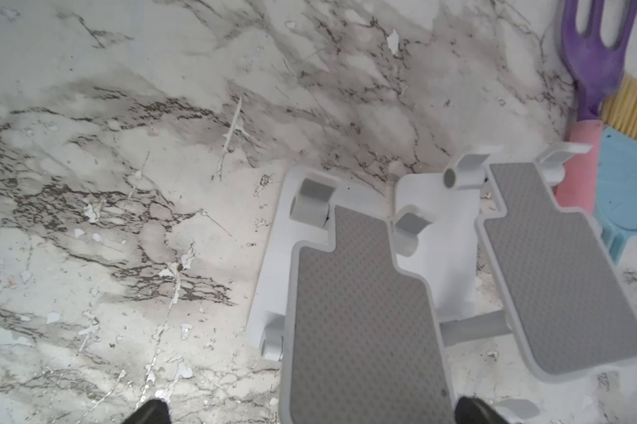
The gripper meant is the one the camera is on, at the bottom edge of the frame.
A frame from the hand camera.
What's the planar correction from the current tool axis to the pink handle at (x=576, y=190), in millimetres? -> 199 millimetres to the right; 22 millimetres up.
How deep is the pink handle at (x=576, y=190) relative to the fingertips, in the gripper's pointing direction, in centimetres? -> 15.8 centimetres.
